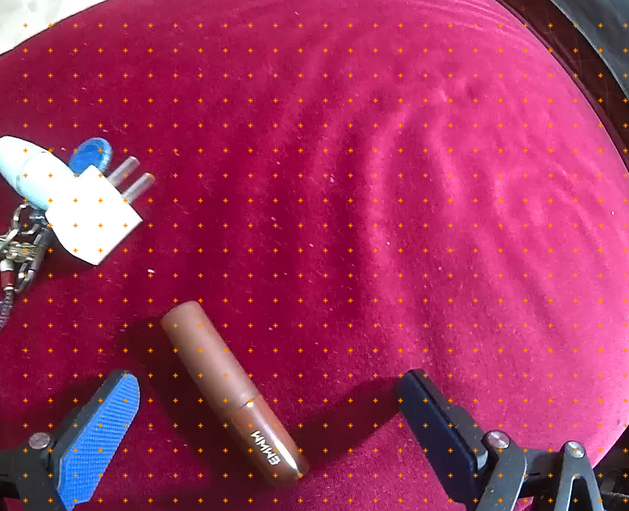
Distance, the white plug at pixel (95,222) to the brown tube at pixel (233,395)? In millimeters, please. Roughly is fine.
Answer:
80 mm
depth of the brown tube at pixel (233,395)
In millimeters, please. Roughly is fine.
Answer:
92 mm
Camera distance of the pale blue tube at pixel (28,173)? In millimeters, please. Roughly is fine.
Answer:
98 mm
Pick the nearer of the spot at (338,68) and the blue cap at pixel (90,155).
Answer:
the blue cap at pixel (90,155)
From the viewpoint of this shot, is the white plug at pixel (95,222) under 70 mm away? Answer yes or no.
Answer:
no
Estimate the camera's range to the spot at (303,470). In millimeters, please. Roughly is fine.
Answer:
89 mm
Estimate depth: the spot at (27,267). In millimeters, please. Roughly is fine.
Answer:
107 mm
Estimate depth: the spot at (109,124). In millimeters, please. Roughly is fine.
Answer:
133 mm
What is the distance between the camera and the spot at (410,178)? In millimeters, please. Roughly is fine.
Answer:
146 mm
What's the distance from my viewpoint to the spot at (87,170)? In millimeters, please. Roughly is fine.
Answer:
100 mm
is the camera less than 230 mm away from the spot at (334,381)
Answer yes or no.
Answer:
yes
